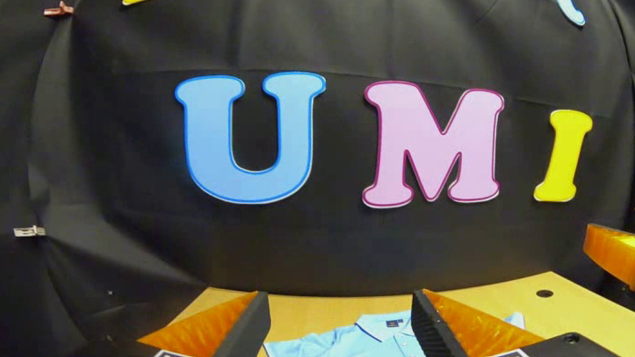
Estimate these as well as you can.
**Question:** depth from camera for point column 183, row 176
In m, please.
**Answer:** 0.618 m

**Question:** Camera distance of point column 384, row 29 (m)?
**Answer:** 0.573 m

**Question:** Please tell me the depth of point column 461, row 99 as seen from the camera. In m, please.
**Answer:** 0.594 m

